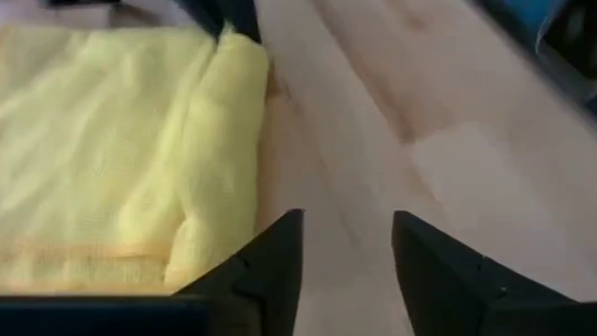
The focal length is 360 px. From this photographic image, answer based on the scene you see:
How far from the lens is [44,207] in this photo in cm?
17.3

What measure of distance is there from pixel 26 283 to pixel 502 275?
177mm

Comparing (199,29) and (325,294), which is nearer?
(325,294)

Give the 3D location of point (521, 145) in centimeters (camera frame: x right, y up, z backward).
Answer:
(10.7, 1.1, -16.4)

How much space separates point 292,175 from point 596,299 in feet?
0.432

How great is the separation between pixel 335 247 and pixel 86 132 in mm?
143

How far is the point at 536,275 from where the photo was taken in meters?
0.135

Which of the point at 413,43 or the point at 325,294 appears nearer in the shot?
the point at 325,294

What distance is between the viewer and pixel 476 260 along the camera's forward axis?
7.1cm

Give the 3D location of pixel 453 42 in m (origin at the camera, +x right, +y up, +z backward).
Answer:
(0.091, 0.074, -0.202)

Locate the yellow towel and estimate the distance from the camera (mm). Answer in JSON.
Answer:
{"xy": [110, 152], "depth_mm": 184}

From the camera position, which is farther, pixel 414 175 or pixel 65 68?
pixel 65 68

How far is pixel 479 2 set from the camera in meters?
0.218

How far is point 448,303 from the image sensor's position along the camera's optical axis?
0.070 metres

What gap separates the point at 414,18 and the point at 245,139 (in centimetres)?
13.4

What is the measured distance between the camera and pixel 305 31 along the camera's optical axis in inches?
8.57

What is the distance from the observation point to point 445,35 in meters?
0.206

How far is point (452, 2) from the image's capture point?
220 millimetres
